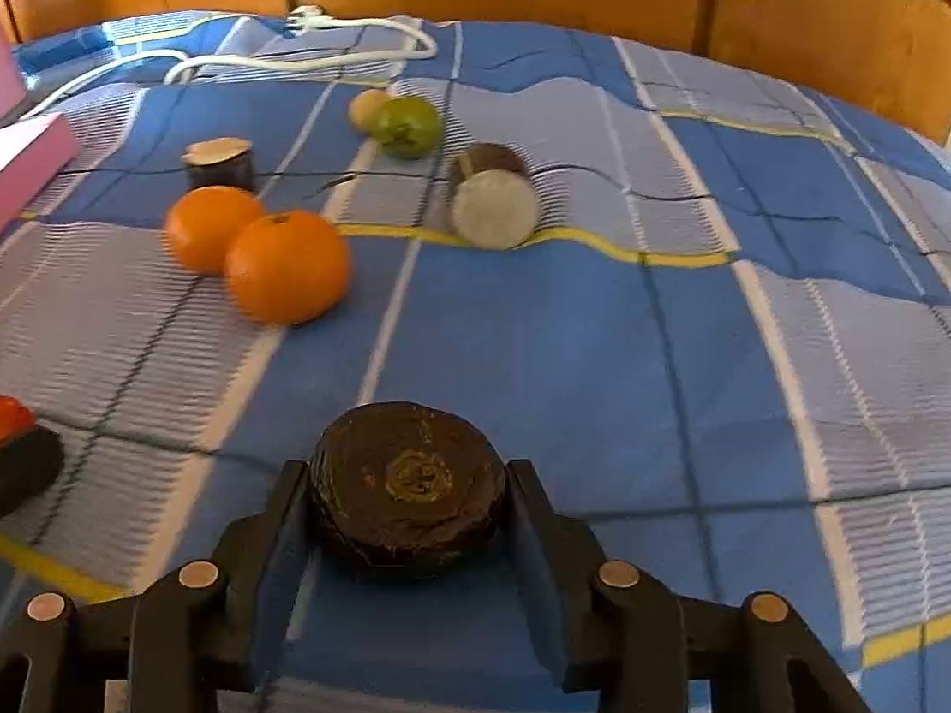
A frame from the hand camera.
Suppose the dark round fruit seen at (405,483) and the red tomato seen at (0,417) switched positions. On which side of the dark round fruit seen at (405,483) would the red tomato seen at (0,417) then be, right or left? Right
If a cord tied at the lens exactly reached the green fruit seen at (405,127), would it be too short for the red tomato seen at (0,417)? No
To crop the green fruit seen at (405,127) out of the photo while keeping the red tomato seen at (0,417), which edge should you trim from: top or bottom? Top
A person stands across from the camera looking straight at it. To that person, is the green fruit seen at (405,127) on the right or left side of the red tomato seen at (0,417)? Left
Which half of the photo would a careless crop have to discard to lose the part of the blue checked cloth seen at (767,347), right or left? Right
